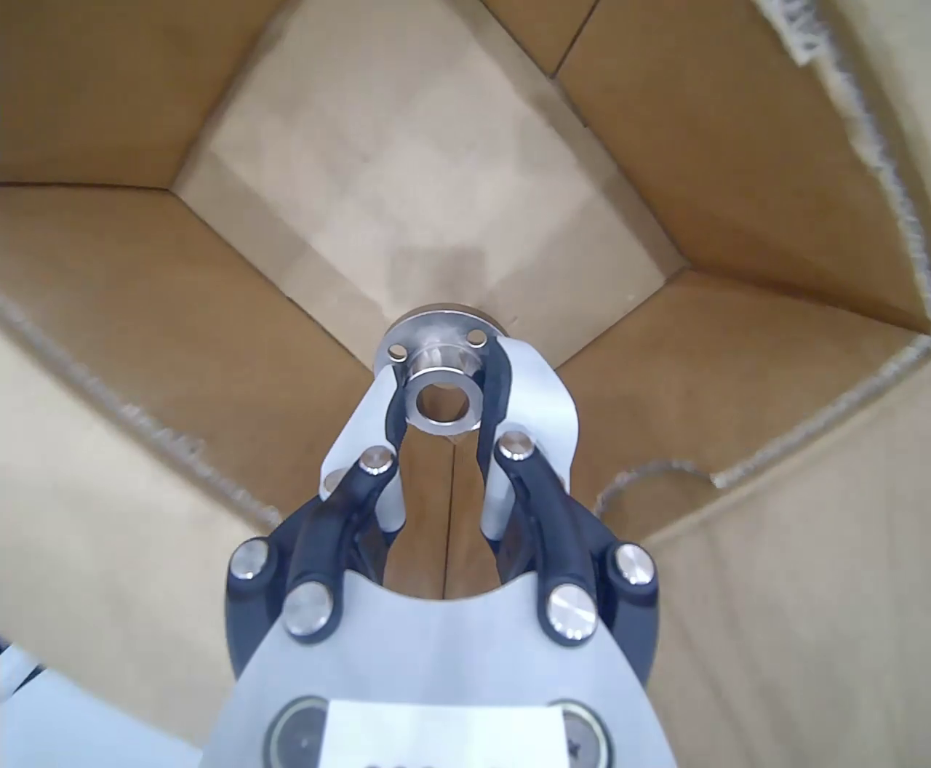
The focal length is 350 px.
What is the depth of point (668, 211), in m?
0.194
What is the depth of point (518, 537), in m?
0.079
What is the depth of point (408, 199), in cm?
22.6
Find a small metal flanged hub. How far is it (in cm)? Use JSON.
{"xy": [441, 342], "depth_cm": 13.0}
